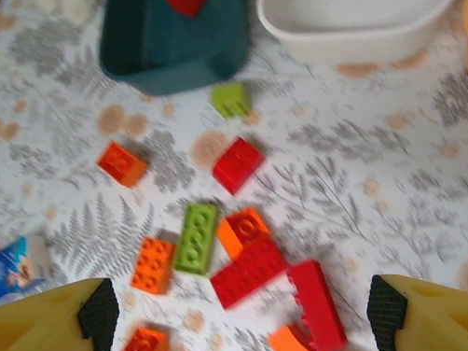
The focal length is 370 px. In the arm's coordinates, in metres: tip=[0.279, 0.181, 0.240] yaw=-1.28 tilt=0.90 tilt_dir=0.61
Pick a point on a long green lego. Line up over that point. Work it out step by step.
Long green lego: at (197, 237)
Where the gripper would land: (345, 302)
Gap right in the image ≈ -0.126 m
Gap up in the image ≈ 0.060 m
Image right, in the arm's axes = (cos(yaw), sin(yaw)) = (cos(-1.28), sin(-1.28)) = (0.287, -0.958)
Image up, in the arm's axes = (-sin(yaw), cos(yaw)) = (0.958, 0.287)
Move = gap right × image right + gap up × image up = -0.126 × (0.287, -0.958) + 0.060 × (0.958, 0.287) = (0.021, 0.138) m
Target = tip + move = (0.279, 0.181) + (0.021, 0.138) = (0.300, 0.319) m
Distance to move = √(0.021² + 0.138²) = 0.140 m
Already lined up (within 0.02 m)? 0.140 ≥ 0.02, so no
